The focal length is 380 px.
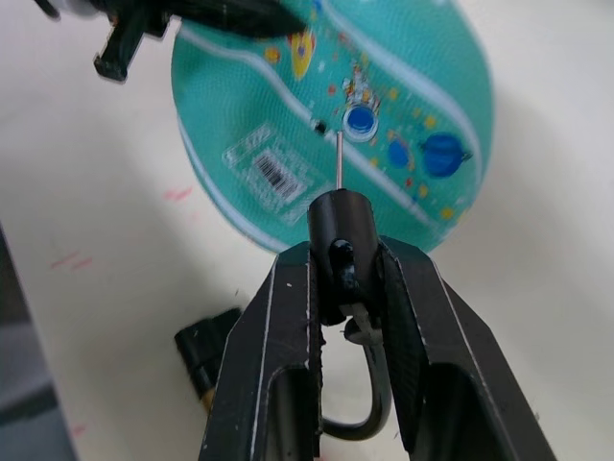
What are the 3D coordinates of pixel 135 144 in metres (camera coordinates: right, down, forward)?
(-0.146, -0.070, 0.318)

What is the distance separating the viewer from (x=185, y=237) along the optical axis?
0.930 ft

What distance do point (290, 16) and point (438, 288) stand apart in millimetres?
172

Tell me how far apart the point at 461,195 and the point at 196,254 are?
0.186m

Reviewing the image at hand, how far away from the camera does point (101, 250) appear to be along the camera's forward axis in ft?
0.936

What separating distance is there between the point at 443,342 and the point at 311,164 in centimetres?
14.6

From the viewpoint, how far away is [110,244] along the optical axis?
0.287 m

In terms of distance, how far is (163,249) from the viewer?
28.1 cm

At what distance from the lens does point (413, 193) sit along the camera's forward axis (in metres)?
0.184

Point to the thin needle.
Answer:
[340, 160]

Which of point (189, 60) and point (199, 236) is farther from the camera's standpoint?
point (199, 236)

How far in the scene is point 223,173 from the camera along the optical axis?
19.9 cm

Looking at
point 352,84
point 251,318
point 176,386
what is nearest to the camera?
point 251,318

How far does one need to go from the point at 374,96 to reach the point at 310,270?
0.131 metres

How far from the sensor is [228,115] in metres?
0.205

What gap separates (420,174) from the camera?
182mm

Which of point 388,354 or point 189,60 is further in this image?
point 189,60

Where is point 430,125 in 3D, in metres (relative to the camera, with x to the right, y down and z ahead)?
(0.057, -0.048, 0.175)
